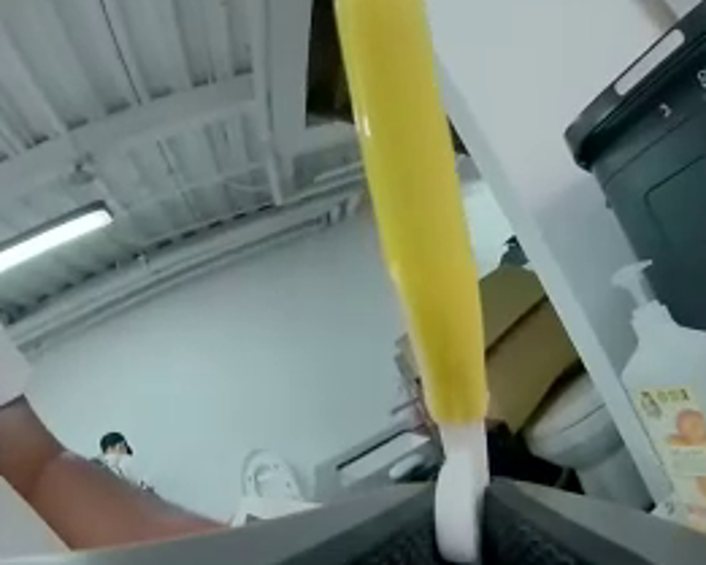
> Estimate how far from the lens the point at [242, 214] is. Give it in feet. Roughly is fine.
12
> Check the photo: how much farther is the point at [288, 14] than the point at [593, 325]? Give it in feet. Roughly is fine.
3
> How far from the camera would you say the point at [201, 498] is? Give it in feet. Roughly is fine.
11
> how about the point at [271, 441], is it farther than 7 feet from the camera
Yes.
